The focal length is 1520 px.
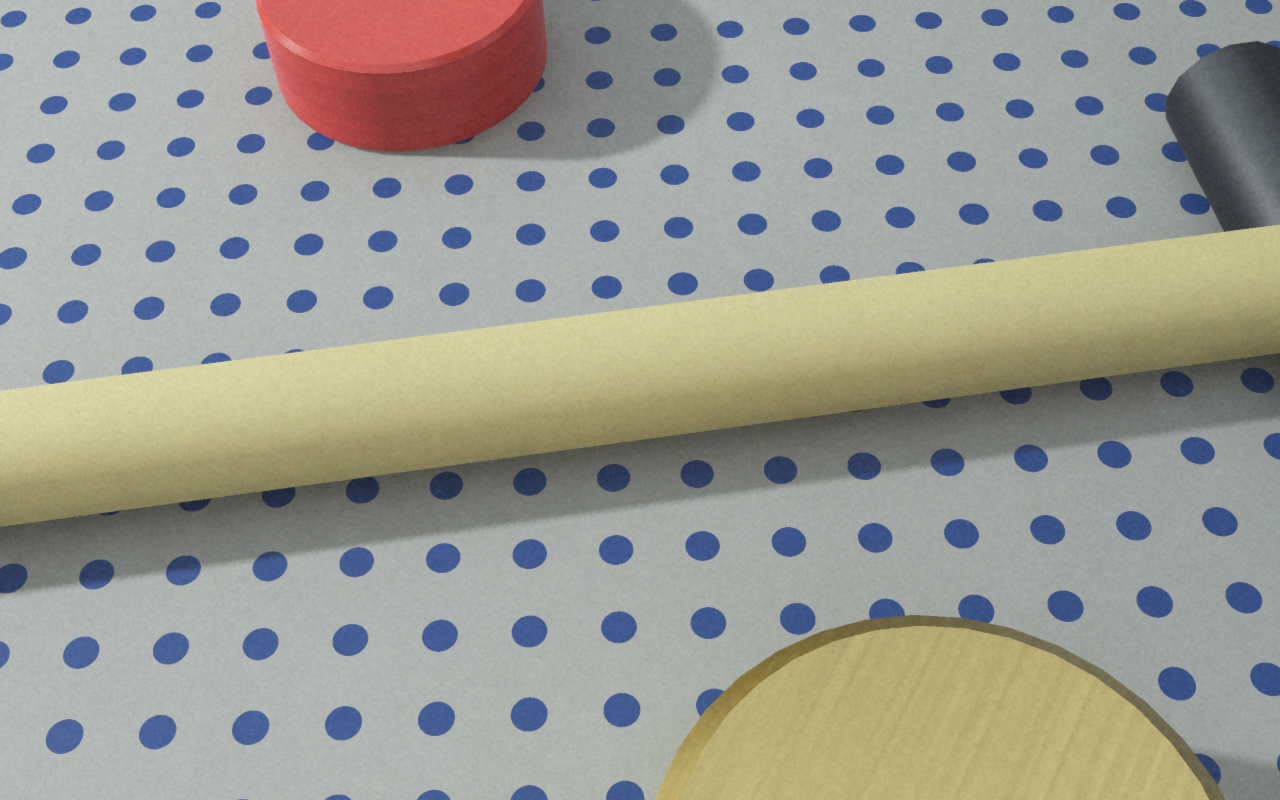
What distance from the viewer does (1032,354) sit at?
0.28 metres

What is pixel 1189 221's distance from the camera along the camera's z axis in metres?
0.32

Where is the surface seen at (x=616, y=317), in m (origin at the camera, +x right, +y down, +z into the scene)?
(-0.004, -0.015, 0.279)

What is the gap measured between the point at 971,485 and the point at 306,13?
0.571 feet

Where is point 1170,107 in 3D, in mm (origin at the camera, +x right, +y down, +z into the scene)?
(113, -63, 325)

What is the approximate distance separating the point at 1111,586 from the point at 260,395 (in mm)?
155

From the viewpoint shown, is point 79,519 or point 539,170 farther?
point 539,170

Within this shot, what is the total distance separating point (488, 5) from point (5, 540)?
14.9cm

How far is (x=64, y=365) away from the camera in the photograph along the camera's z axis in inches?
12.08

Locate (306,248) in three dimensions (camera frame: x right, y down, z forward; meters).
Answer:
(-0.071, -0.032, 0.324)

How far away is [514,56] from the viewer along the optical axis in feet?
1.10

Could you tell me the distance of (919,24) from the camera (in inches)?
14.27

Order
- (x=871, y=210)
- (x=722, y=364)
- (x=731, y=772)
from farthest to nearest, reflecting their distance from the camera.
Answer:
(x=871, y=210) > (x=722, y=364) > (x=731, y=772)

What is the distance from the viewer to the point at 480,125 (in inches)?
13.40

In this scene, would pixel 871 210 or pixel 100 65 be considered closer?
pixel 871 210

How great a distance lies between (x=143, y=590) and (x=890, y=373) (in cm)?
14.1

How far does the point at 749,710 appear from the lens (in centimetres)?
22.1

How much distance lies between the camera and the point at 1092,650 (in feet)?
0.87

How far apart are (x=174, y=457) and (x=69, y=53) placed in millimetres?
144

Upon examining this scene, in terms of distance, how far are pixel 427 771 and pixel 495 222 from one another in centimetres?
12.5

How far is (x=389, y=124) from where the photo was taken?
0.33 metres

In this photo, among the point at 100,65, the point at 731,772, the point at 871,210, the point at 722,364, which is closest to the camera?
the point at 731,772

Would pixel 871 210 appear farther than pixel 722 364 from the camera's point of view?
Yes
